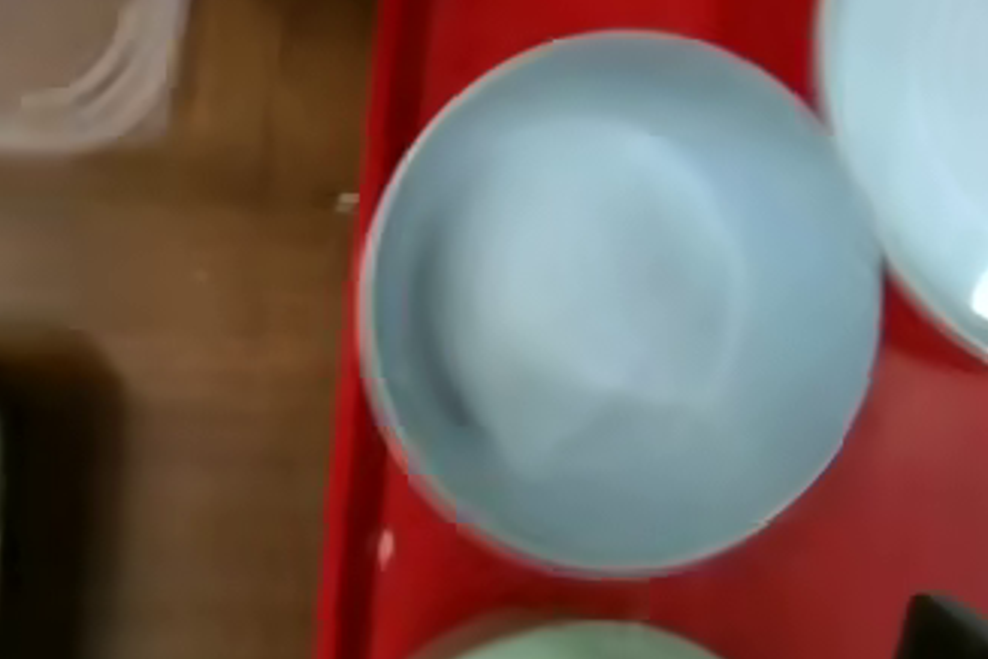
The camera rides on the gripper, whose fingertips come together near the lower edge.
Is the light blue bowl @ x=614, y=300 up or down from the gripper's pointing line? Move down.
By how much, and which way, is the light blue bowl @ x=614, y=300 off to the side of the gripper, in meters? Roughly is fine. About 0.04 m to the right, I think.
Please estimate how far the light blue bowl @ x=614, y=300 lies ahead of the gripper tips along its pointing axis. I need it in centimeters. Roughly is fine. The light blue bowl @ x=614, y=300: 17 cm.
